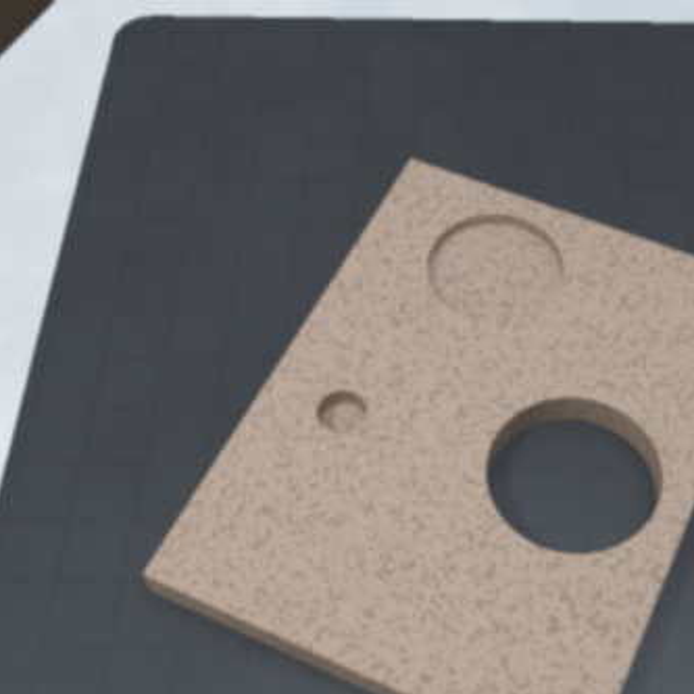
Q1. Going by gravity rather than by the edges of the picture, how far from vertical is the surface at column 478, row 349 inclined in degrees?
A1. 90

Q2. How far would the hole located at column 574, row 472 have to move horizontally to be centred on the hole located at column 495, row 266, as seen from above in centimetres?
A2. 7

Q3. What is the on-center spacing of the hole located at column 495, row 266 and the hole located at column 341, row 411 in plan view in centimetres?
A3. 6

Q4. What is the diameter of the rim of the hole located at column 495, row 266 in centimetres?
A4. 4

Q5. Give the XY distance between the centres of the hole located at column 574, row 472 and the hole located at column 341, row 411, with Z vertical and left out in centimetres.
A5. 6

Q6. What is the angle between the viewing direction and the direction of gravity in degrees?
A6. 34

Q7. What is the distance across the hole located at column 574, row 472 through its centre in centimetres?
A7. 5

